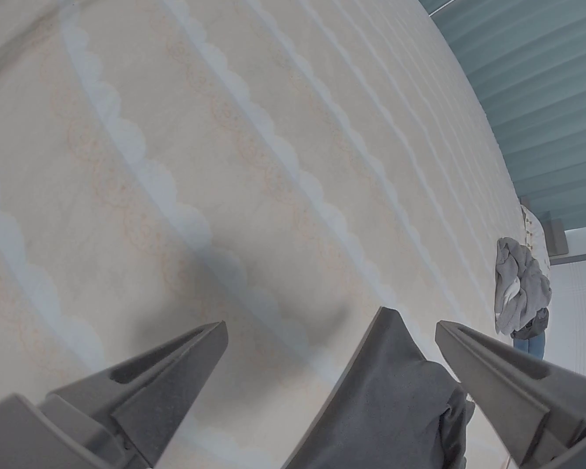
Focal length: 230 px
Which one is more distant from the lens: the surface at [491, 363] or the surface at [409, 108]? The surface at [409, 108].
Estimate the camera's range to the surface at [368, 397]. 0.141 m.
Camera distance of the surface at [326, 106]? 0.174 m.
